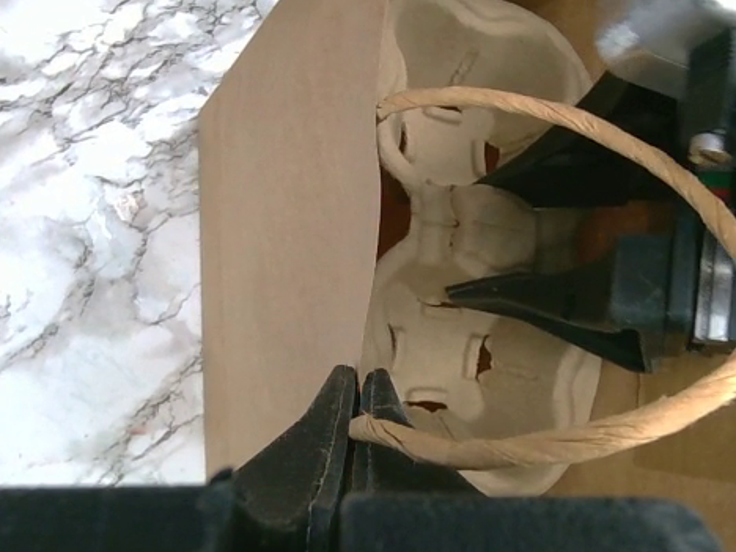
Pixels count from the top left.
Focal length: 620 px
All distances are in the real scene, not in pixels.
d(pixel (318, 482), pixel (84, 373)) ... 0.349 m.
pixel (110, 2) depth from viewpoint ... 0.408 m.
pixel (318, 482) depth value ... 0.079 m.
